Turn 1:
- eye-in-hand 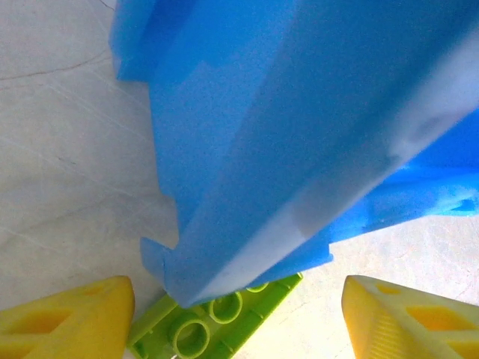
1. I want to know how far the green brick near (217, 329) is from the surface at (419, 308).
67 millimeters
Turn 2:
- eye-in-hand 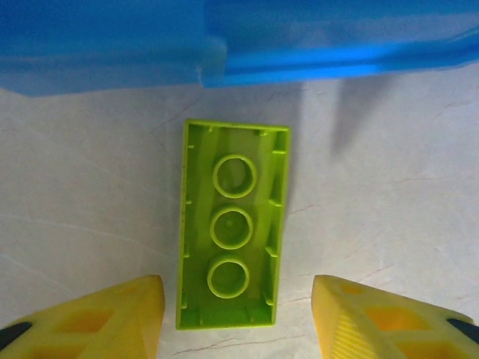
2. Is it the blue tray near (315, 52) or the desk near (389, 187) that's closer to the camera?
The blue tray
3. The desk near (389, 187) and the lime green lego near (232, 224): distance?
62 millimeters
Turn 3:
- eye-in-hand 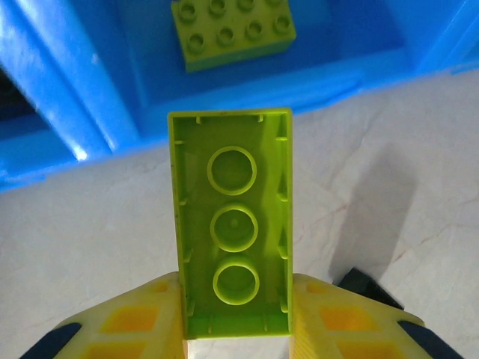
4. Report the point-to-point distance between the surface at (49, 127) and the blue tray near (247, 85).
81 millimeters
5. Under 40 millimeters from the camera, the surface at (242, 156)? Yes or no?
No
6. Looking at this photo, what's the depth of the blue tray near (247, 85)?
126 millimeters
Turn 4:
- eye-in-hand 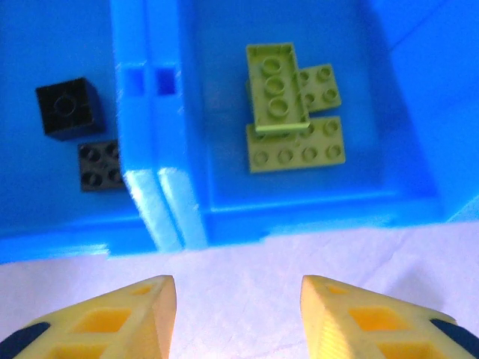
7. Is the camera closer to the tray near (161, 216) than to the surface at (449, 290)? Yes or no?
Yes
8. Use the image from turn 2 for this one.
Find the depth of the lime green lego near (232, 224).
99 millimeters
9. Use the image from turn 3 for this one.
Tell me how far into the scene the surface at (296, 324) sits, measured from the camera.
79 millimeters
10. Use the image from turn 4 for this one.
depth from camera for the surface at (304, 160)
193 millimeters
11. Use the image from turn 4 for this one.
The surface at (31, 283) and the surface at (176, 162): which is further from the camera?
The surface at (31, 283)
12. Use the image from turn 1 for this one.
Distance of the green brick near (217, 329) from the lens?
107 millimeters
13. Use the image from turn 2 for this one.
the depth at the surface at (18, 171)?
89 millimeters
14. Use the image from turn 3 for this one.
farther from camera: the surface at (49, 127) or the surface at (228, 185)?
The surface at (49, 127)
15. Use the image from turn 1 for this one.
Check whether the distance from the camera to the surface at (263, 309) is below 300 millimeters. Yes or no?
Yes
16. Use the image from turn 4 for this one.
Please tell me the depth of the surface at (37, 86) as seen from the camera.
209 millimeters
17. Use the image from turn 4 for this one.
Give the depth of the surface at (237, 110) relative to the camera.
213 millimeters
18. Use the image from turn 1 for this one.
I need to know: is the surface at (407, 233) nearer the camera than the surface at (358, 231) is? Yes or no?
No
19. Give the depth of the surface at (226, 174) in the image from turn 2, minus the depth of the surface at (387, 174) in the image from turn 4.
-111 millimeters
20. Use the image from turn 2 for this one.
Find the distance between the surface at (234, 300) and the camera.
102 millimeters
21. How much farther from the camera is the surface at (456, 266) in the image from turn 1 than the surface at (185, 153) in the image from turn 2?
121 millimeters
